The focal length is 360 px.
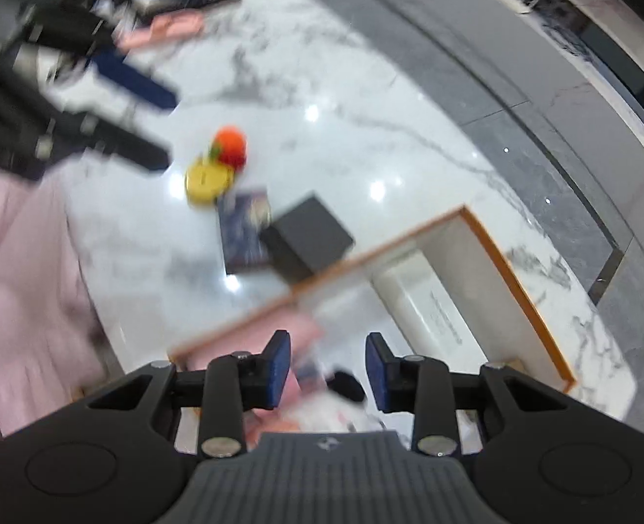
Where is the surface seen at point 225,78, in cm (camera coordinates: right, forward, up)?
(-14.7, 49.0, 27.2)

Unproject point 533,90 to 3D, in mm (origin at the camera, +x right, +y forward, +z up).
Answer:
(918, 1284, 741)

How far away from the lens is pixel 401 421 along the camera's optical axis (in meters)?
0.35

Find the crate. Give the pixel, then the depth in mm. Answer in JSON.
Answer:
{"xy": [523, 296], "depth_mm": 306}

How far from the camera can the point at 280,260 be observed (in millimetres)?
362

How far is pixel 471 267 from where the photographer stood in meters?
0.35

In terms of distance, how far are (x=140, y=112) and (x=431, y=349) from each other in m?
0.47

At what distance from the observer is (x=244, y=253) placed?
36.3cm

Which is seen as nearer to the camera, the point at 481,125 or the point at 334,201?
the point at 334,201

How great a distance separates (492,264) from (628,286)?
123.0 cm

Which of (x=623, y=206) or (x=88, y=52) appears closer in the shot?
(x=88, y=52)

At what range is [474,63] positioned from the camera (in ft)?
4.43

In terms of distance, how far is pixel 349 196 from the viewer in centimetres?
44.3

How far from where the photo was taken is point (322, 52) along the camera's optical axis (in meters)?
0.56

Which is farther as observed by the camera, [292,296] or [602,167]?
[602,167]

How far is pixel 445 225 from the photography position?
0.35m

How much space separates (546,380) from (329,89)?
19.14 inches

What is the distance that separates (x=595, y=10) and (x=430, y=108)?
137.2cm
